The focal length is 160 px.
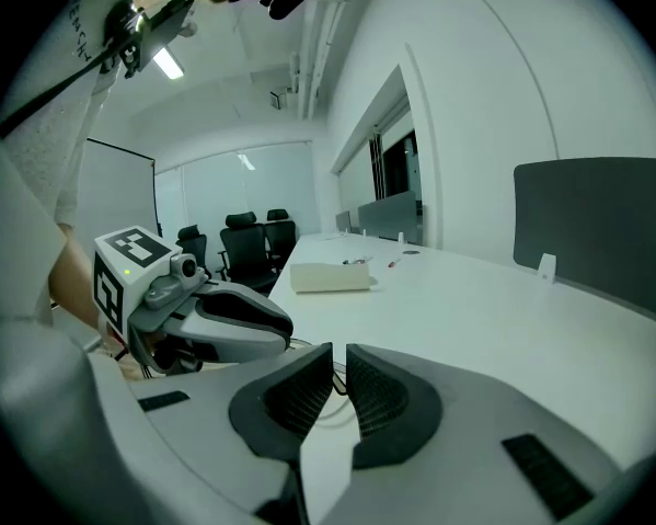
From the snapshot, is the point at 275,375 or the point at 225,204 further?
the point at 225,204

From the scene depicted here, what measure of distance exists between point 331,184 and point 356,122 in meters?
1.469

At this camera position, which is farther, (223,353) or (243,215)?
(243,215)

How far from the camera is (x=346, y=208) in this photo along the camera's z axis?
252.5 cm

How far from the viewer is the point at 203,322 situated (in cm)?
11.4

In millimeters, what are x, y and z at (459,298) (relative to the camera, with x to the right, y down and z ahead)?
(225, 63, 235)

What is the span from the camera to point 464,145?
416 mm

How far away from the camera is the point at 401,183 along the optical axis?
124.3 centimetres

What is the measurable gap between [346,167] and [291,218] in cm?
120.3

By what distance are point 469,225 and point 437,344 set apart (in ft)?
1.885

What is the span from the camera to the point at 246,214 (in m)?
1.808

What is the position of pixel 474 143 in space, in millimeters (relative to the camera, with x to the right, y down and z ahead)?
(505, -420, 376)

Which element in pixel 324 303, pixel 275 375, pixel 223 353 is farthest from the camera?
pixel 324 303

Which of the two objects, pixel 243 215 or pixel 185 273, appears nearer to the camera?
pixel 185 273

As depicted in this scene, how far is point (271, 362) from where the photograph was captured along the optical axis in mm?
76

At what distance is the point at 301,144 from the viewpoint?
245.0cm

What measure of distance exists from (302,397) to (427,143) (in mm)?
898

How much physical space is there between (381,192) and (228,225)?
1.718m

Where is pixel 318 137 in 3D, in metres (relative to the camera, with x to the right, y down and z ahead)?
(-0.193, -2.146, 2.455)

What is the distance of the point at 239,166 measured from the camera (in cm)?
237.4

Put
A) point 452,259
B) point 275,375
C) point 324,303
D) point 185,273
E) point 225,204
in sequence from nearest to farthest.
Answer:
point 275,375, point 185,273, point 324,303, point 452,259, point 225,204

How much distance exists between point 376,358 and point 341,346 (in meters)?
0.118

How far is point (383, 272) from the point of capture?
0.419 metres
